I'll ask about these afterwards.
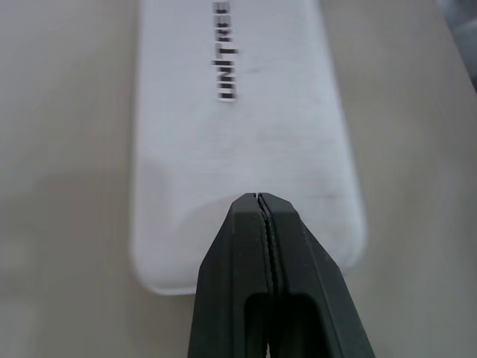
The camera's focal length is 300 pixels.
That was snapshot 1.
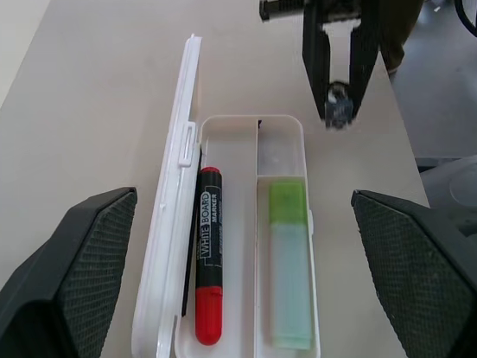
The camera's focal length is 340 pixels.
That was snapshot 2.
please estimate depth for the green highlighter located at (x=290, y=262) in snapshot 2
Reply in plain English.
Approximately 23.4 cm.
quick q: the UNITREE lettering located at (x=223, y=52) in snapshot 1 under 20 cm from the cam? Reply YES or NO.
YES.
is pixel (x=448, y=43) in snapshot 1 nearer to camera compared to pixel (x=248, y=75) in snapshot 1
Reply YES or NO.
NO.
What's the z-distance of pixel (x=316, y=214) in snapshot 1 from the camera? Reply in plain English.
About 9.8 cm.
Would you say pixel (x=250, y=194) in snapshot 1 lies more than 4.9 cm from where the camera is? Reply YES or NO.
YES.
